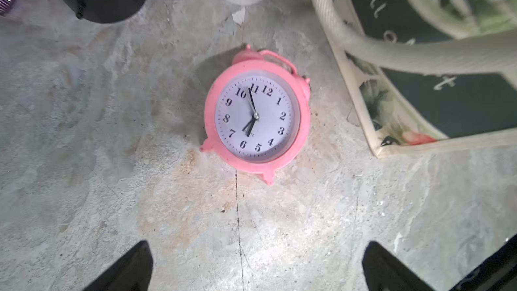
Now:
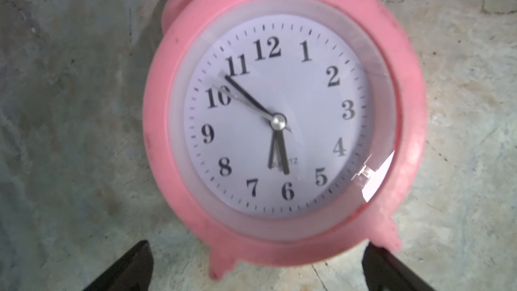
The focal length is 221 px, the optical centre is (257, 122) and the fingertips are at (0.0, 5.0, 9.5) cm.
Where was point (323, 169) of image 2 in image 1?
[260, 145]
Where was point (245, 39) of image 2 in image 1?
[262, 82]
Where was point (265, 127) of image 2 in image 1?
[250, 115]
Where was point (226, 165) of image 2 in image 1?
[227, 118]
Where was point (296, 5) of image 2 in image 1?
[284, 84]
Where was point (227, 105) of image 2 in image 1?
[242, 98]
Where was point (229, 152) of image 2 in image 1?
[231, 114]
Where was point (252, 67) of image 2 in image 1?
[258, 92]
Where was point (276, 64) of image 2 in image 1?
[267, 98]
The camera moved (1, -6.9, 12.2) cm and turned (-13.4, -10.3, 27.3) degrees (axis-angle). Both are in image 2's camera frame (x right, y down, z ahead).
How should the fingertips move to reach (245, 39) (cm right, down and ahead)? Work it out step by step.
Match in image 1: (262, 82)
Lens distortion: small, but non-square pixels can throw off triangulation
Estimated depth ≈ 8.7 cm
Right of the camera ≈ -0.5 cm
Down from the camera ≈ -3.1 cm
From the fingertips = (right, down, depth) - fingertips = (-0.5, -3.1, 8.7) - (0.0, 5.0, 9.5) = (-0.5, -8.1, -0.8) cm
Would the fingertips close on that exact spot? no
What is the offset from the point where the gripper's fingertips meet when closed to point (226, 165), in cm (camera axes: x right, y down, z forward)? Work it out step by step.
Match in image 1: (227, 118)
Lens distortion: small
Corrected for the turn = (227, 118) rotated by (13.4, 10.3, -27.3) degrees = (255, 73)
Disparity in y = 73 - 165 = -92 px
Pixels from centre = 73 - 122 = -49 px
Depth = (focal length * move down - pixels from centre * move ahead) / disparity = (221 * (-6.9) - (-49) * 12.2) / (-92) = (-1524.9 - (-597.8)) / (-92) = -927.1 / (-92) = 10.1 cm
Right of the camera = (x - centre x) * depth / focal length = (226 - 257) * 10.1 / 221 = -1.4 cm
Down from the camera = (y - centre y) * depth / focal length = (165 - 122) * 10.1 / 221 = 2.0 cm
From the fingertips = (right, down, depth) - fingertips = (-1.4, 2.0, 10.1) - (0.0, 5.0, 9.5) = (-1.4, -3.0, 0.6) cm
Would the fingertips close on that exact spot? no
